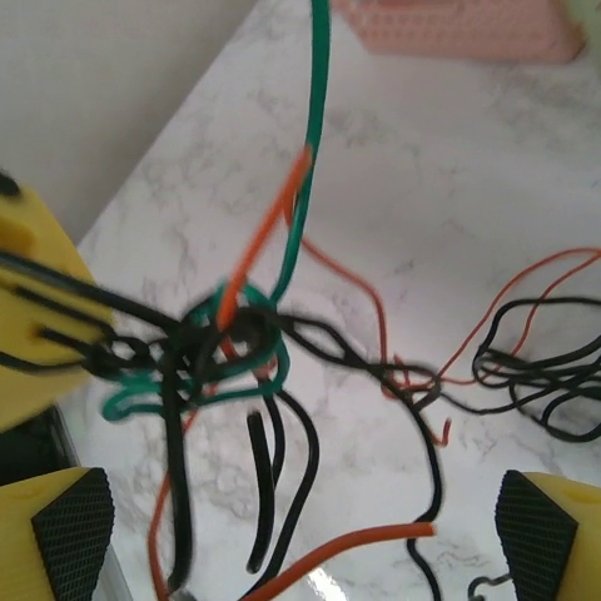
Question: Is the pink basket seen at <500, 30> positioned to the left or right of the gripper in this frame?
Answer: Right

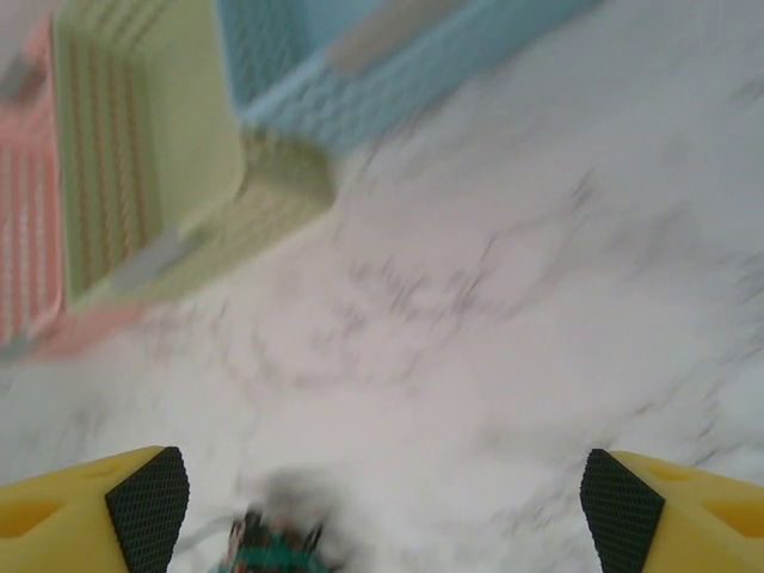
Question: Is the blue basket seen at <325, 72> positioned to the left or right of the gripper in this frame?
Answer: Left

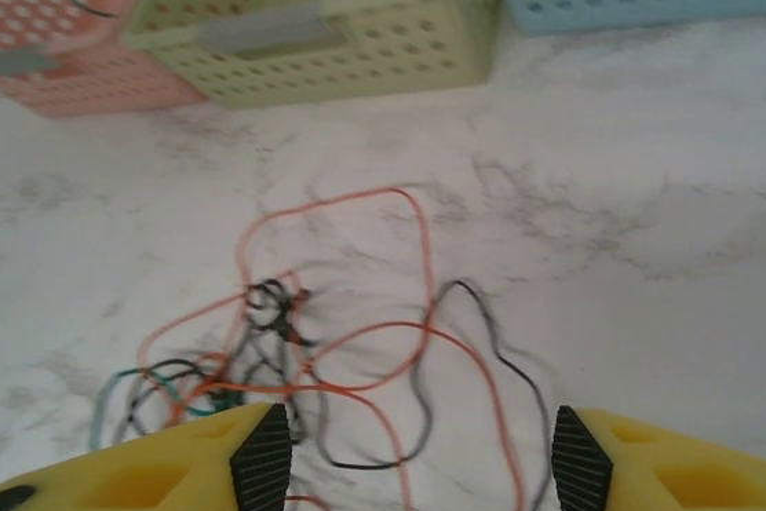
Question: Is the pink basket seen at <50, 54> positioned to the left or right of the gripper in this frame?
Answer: Left

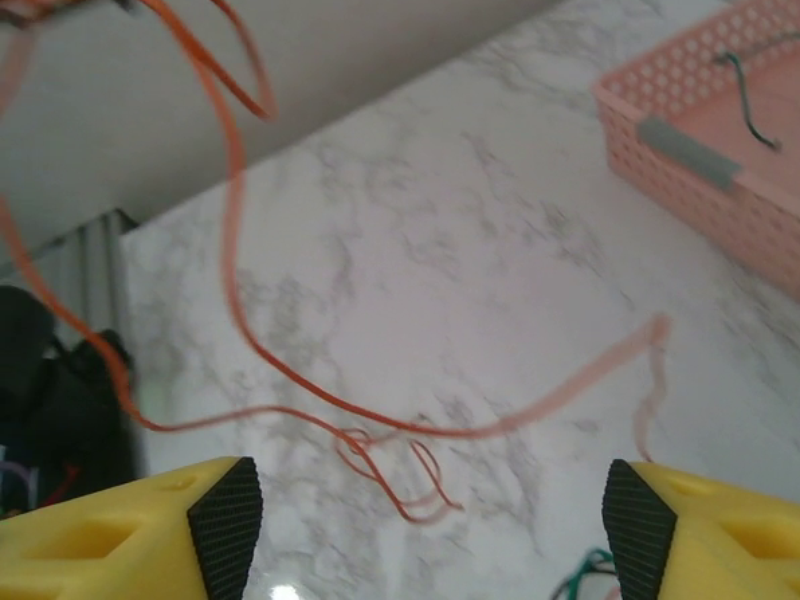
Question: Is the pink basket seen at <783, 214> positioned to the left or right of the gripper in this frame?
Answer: Right

